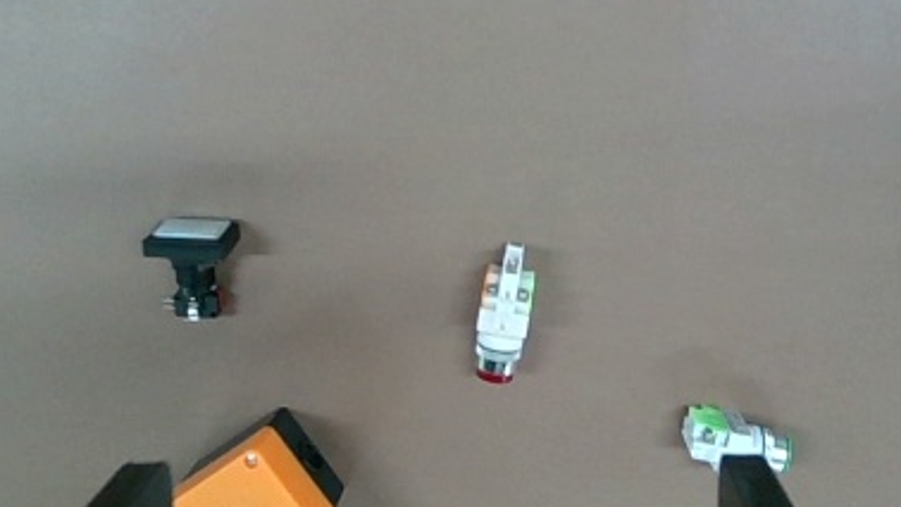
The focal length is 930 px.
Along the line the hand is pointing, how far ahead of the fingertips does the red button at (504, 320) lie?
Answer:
about 38.0 centimeters
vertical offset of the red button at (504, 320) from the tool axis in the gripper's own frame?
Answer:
down: 8.3 centimeters
